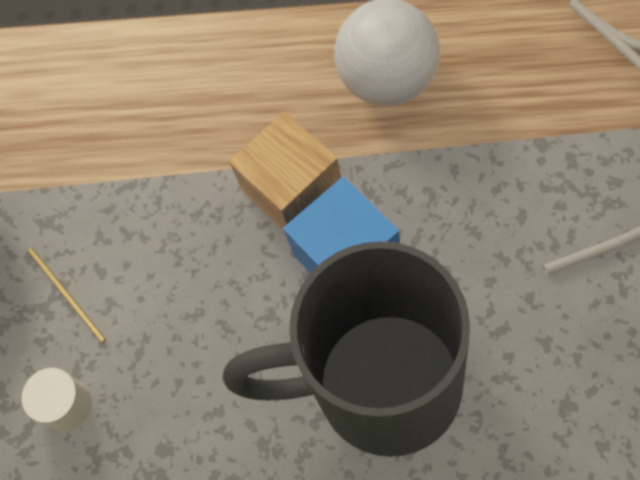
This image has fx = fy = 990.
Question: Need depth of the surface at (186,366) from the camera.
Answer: roughly 50.9 centimetres

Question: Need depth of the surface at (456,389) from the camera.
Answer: roughly 41.7 centimetres

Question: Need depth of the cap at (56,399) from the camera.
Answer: roughly 48.3 centimetres

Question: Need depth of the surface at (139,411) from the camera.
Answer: roughly 50.4 centimetres

